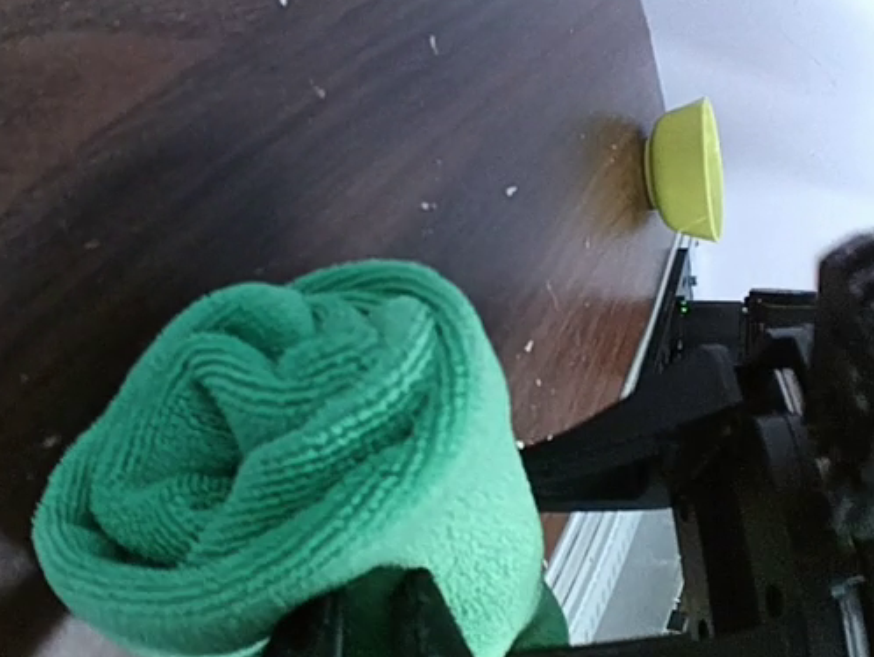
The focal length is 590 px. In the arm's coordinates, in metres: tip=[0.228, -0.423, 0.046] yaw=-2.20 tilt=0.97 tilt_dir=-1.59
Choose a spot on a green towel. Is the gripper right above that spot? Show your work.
Green towel: pixel (306, 440)
Spot straight below the gripper: (221, 534)
Error right in the image ≈ -0.024 m, ignoring height (the point only appears right of the landing spot because of the viewpoint)
Error up in the image ≈ 0.032 m
Image right, in the arm's axes = (cos(yaw), sin(yaw)) = (cos(-2.20), sin(-2.20)) = (-0.589, -0.808)
Image up, in the arm's axes = (-sin(yaw), cos(yaw)) = (0.808, -0.589)
Move = error right * image right + error up * image up = -0.024 * (-0.589, -0.808) + 0.032 * (0.808, -0.589) = (0.040, 0.001) m
Goal = tip + move = (0.228, -0.423) + (0.040, 0.001) = (0.268, -0.422) m
Length of the move = sqrt(0.040^2 + 0.001^2) = 0.040 m
Lined up (within 0.02 m)? 0.040 >= 0.02, so no
